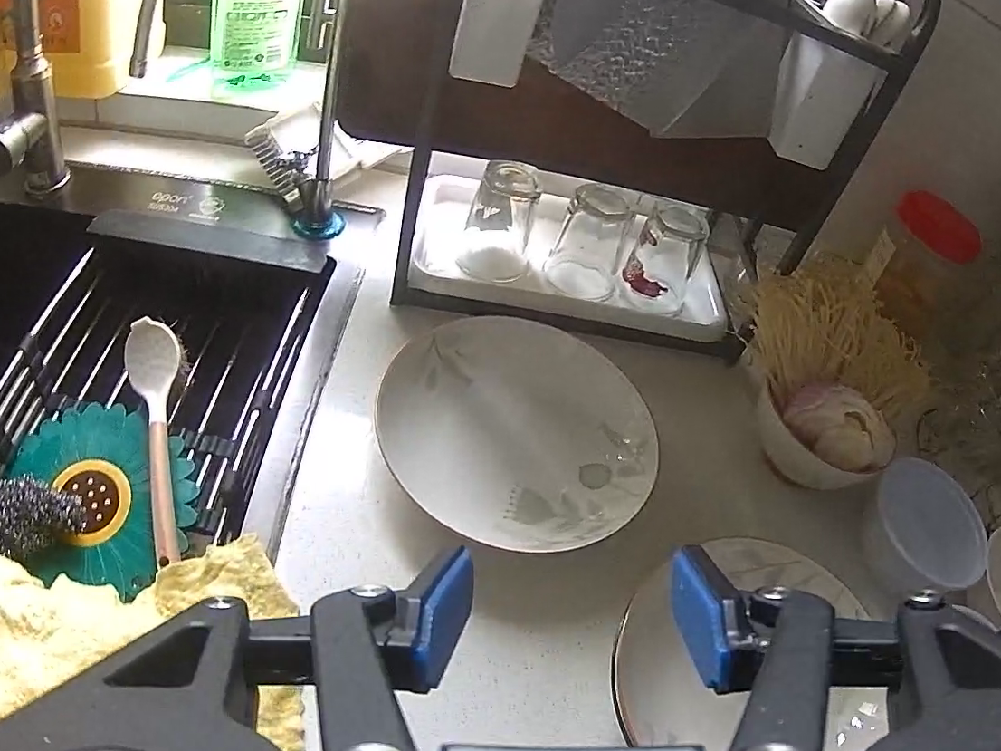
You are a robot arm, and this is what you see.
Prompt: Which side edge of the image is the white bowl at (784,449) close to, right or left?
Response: right

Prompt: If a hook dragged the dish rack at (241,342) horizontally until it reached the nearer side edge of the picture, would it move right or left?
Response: left

